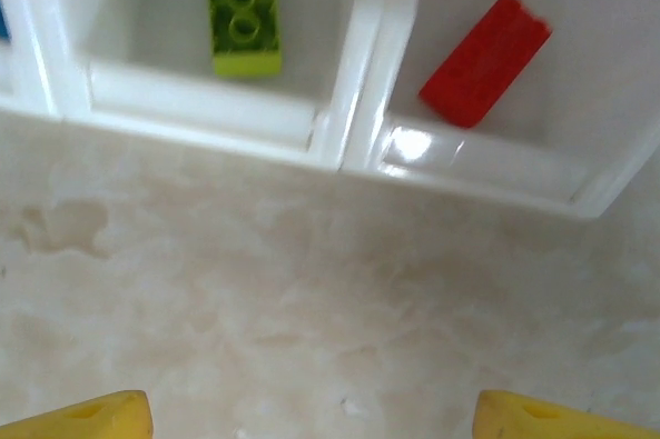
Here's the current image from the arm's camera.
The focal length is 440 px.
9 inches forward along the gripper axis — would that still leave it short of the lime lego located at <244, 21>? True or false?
False
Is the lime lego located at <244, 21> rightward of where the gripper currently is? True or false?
False
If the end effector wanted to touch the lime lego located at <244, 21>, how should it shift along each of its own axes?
1.2 inches to the left, 3.1 inches up, 6.2 inches forward
